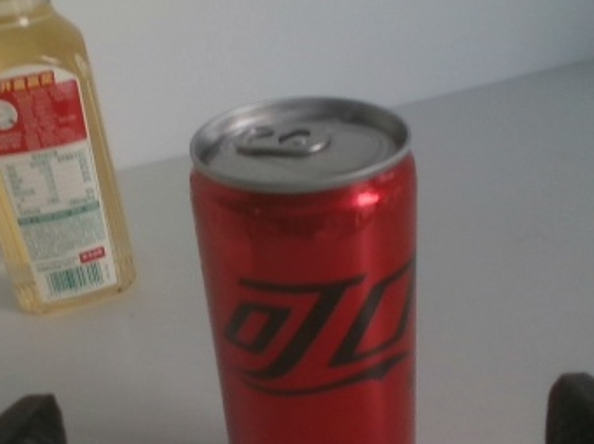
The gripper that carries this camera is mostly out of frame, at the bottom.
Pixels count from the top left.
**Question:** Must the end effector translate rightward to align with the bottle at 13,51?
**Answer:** no

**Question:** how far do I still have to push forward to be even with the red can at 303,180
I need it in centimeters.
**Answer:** approximately 6.7 centimeters

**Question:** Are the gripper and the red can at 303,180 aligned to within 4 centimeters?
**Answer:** yes

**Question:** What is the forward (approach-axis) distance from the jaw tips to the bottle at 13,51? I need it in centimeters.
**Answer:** approximately 22.8 centimeters

